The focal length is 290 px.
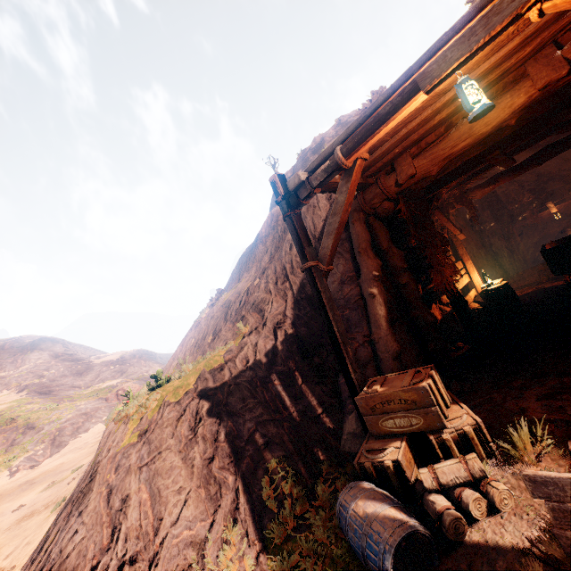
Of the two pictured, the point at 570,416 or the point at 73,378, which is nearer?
the point at 570,416

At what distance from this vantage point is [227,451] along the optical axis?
4.83 m

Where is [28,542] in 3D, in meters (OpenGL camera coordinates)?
(-7.49, -7.49, -8.34)

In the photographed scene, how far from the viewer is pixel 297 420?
539cm

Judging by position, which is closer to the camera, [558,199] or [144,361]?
[558,199]

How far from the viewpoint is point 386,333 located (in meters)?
5.19

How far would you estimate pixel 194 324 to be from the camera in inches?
548

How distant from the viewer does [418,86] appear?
300 cm

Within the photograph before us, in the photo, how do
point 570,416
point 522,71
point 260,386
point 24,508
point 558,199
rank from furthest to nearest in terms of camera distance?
1. point 558,199
2. point 24,508
3. point 260,386
4. point 522,71
5. point 570,416

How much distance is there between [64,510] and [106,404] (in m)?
36.9

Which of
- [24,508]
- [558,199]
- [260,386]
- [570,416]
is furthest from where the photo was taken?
[558,199]

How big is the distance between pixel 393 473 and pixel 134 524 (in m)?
3.69

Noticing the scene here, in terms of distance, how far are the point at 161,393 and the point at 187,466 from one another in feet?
6.92

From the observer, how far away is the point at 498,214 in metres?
16.0

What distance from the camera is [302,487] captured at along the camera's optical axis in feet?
14.3

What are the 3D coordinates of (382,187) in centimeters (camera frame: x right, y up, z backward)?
(193, 195, -569)

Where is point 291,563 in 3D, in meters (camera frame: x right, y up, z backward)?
(0.07, -3.43, -3.52)

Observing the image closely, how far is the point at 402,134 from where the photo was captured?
180 inches

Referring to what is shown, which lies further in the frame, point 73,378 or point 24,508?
point 73,378

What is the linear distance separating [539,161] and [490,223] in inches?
338

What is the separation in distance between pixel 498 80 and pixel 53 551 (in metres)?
9.45

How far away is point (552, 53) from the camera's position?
3816 millimetres

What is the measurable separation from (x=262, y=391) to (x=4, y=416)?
141 feet
